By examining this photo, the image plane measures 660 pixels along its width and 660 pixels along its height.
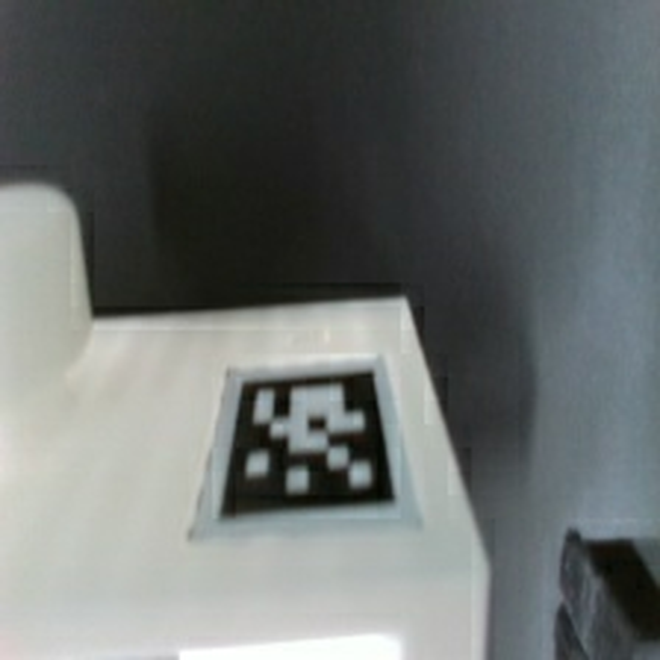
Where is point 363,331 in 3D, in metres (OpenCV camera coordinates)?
(0.005, 0.001, 0.080)

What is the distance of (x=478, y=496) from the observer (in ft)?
0.310

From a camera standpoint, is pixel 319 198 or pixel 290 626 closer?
pixel 290 626

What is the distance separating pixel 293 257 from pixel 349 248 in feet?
0.033

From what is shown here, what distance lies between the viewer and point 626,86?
79mm

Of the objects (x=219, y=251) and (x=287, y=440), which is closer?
(x=287, y=440)

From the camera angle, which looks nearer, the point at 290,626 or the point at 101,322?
the point at 290,626

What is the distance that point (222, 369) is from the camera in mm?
74

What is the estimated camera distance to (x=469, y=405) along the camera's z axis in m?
0.090

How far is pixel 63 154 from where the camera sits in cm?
7.8

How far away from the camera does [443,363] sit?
0.088 m

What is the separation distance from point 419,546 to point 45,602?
0.125 feet

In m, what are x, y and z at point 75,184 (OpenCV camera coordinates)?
(-0.044, -0.013, 0.079)

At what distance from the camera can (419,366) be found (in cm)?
7.3

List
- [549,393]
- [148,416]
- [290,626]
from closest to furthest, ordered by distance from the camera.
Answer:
[290,626] → [148,416] → [549,393]

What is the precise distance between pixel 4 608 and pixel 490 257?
0.247 feet

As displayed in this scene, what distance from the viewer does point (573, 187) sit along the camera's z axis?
0.082 m

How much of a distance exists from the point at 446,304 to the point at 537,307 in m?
0.017

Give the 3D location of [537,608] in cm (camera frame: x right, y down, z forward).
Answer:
(4.4, 3.5, 10.1)

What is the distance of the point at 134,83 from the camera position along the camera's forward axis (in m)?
0.076

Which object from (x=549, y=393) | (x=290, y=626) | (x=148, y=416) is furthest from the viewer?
(x=549, y=393)

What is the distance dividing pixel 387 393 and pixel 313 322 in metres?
0.019

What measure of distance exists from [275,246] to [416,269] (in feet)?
0.084
